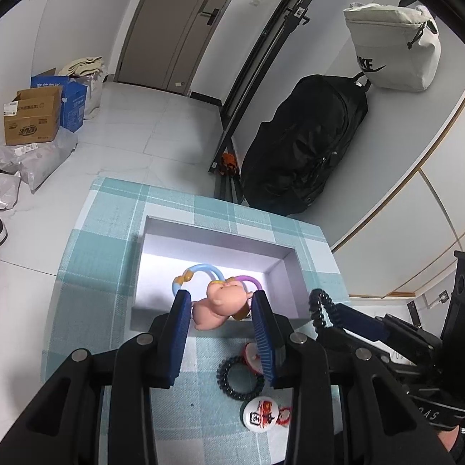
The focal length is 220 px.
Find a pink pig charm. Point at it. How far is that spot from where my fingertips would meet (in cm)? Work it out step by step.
Where the fingertips would meet: at (219, 301), depth: about 13.1 cm
Pink pig charm: at (225, 299), depth: about 11.1 cm
Ahead = object depth - fingertip depth = 11.1 - 13.1 = -2.0 cm
Right of the fingertips: about 0.3 cm
Down from the fingertips: about -0.6 cm
Total distance = sqrt(ahead^2 + right^2 + down^2) = sqrt((-2.0)^2 + 0.3^2 + (-0.6)^2) = 2.1 cm
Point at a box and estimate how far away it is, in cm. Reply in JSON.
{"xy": [171, 246], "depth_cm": 24.5}
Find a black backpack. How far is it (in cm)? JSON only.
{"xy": [290, 158], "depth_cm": 48.6}
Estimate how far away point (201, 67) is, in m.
1.75
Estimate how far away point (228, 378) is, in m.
0.20
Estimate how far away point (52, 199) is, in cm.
68.9
